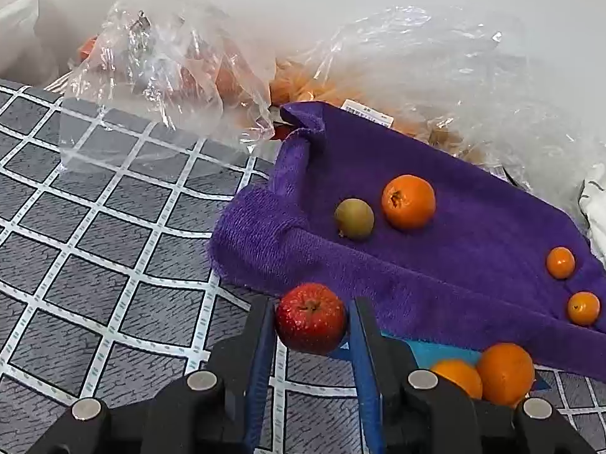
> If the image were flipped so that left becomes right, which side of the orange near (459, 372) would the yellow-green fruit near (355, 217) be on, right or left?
right
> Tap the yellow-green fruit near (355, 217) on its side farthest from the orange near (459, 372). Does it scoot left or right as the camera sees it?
right
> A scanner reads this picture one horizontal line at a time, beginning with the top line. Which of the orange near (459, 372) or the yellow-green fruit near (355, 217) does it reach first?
the yellow-green fruit
